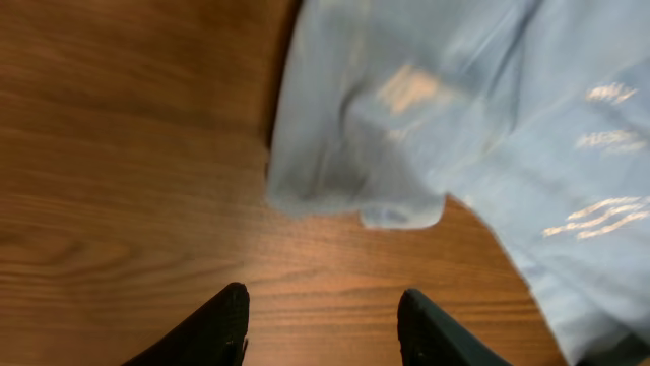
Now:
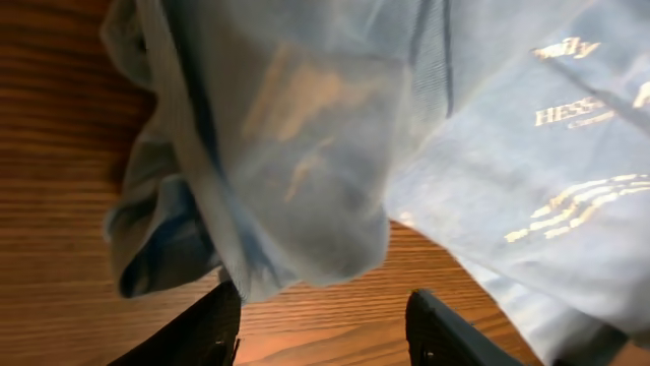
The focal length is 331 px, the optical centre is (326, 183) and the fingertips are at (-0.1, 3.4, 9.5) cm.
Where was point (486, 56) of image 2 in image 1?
[544, 94]
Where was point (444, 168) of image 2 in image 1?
[504, 168]
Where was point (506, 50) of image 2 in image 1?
[558, 92]
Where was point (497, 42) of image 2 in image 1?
[551, 86]
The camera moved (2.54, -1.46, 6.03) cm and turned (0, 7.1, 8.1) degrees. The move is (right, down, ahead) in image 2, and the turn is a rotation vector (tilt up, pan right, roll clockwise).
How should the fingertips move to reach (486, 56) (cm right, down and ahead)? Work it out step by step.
Same point in image 1: (544, 94)
Lens distortion: small, but there's too little parallax to triangulate reliably
Depth by eye ≈ 10.0 cm
Right of the camera = (x − centre x) × depth ÷ focal length = (486 − 326) × 10.0 ÷ 331 = 4.8 cm
Down from the camera = (y − centre y) × depth ÷ focal length = (56 − 183) × 10.0 ÷ 331 = -3.8 cm
Offset = (right, down, depth) − fingertips = (4.8, -3.8, 10.0) − (-0.1, 3.4, 9.5) = (4.9, -7.2, 0.5) cm
Between the fingers? no
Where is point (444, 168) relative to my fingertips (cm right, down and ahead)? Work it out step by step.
Same point in image 1: (504, 168)
Lens distortion: small
Corrected for the turn = (504, 168) rotated by (0, -7.1, -8.1) degrees = (451, 148)
Shift in y = 148 − 168 = -20 px
Pixels from centre = 148 − 183 = -35 px
Depth = (focal length × move down − pixels from centre × move ahead) ÷ shift = (331 × (-1.46) − (-35) × 6.03) ÷ (-20) = (-483.26 − (-211.05)) ÷ (-20) = -272.21 ÷ (-20) = 13.6 cm
Right of the camera = (x − centre x) × depth ÷ focal length = (444 − 326) × 13.6 ÷ 331 = 4.8 cm
Down from the camera = (y − centre y) × depth ÷ focal length = (168 − 183) × 13.6 ÷ 331 = -0.6 cm
Offset = (right, down, depth) − fingertips = (4.8, -0.6, 13.6) − (-0.1, 3.4, 9.5) = (4.9, -4.0, 4.1) cm
Between the fingers? no
